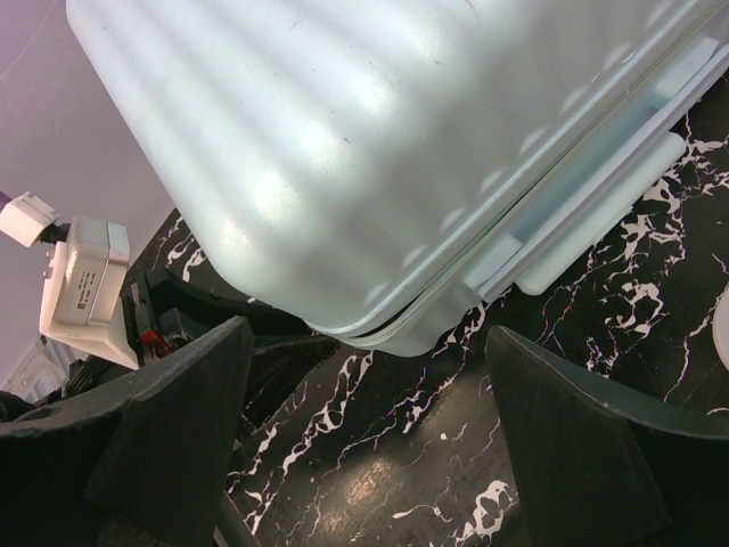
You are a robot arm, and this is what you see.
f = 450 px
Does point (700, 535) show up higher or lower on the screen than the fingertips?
In the photo, point (700, 535) appears lower than the fingertips.
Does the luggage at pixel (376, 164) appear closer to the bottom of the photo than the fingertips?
No.
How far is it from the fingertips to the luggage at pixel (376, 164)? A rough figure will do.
Around 8cm, I'd say.
